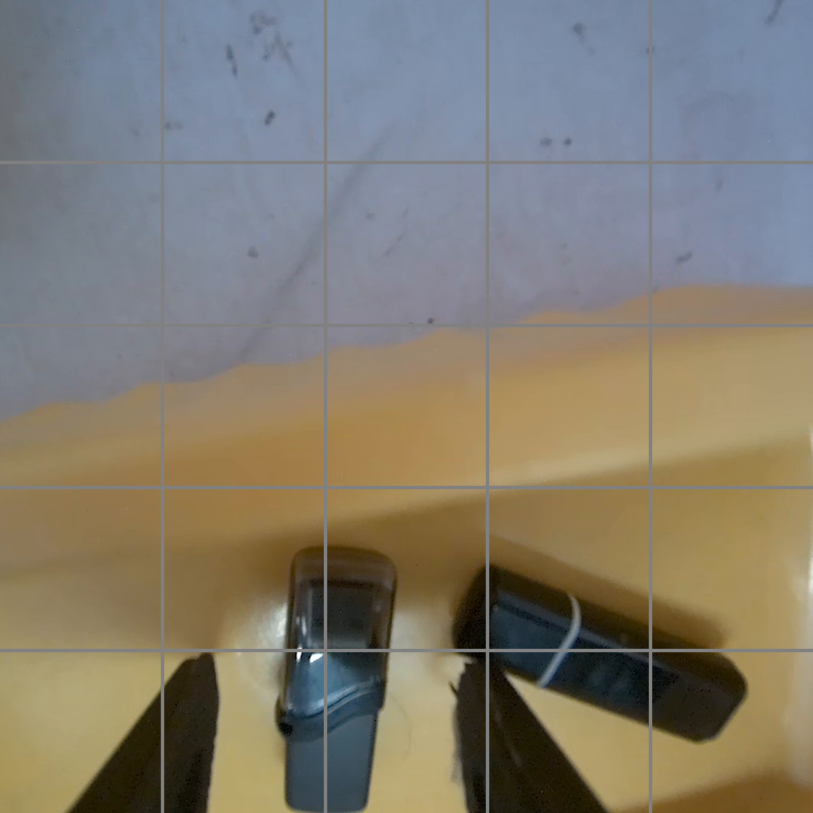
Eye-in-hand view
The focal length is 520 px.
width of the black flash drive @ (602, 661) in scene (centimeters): 1.7
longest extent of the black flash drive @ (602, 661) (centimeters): 5.6
